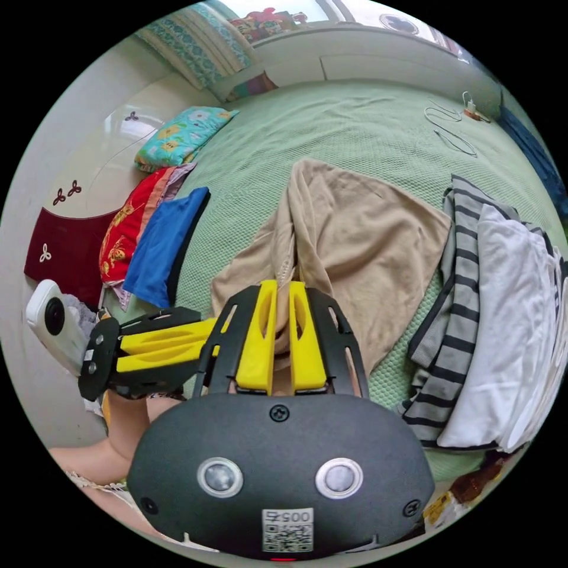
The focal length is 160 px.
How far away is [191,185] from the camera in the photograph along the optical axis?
0.41m

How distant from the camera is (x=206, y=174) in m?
0.39

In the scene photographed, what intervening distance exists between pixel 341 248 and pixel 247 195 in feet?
0.69

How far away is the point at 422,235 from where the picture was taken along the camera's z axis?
14.7 cm

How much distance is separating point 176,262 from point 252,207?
0.18 metres

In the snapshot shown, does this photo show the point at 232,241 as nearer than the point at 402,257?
No

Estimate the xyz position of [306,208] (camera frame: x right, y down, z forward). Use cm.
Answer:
(2.5, -9.4, 18.5)

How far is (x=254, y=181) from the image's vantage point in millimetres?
283

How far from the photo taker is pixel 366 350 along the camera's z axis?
0.15 m

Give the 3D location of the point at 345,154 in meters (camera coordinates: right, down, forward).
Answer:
(0.107, -0.238, 0.230)

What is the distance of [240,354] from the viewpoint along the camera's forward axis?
0.225ft

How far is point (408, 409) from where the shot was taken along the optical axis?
0.364 ft

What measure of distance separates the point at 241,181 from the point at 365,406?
0.38 meters

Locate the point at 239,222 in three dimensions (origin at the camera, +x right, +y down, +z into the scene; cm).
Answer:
(-7.8, -10.9, 26.2)

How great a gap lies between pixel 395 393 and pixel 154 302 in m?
0.41

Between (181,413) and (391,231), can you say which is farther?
(391,231)

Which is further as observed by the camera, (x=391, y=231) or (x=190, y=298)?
(x=190, y=298)

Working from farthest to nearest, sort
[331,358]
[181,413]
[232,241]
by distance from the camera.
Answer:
[232,241] → [331,358] → [181,413]

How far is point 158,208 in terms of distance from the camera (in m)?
0.35

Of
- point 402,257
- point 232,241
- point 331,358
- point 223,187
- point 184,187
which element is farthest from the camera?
point 184,187

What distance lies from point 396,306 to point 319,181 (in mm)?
189

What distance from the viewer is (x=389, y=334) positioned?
144 mm

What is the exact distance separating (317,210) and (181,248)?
0.27 m
